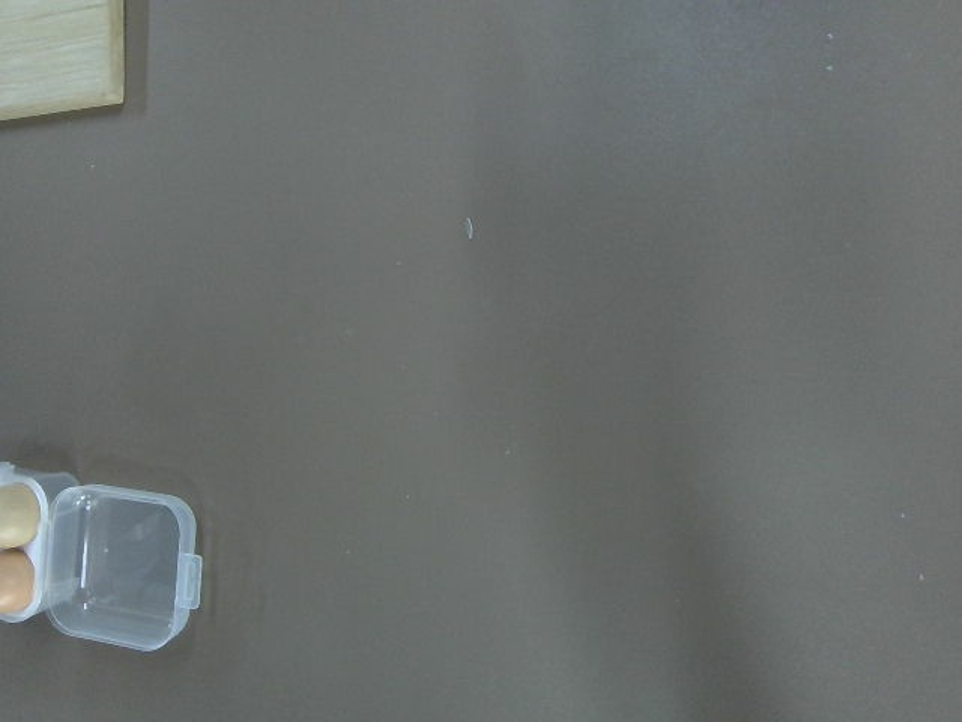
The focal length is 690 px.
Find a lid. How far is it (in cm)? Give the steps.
Position in the image: (122, 560)
Edges: (118, 644), (129, 489)
Size in the image = sqrt((129 - 118)^2 + (644 - 489)^2) = 155 px
True size ≈ 10.3 cm
Depth = focal length * true size / size in the image = 690 * 10.3 / 155 = 45.9 cm
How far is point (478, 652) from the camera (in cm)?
42.5
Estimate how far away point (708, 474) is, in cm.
38.8
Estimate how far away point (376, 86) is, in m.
0.44
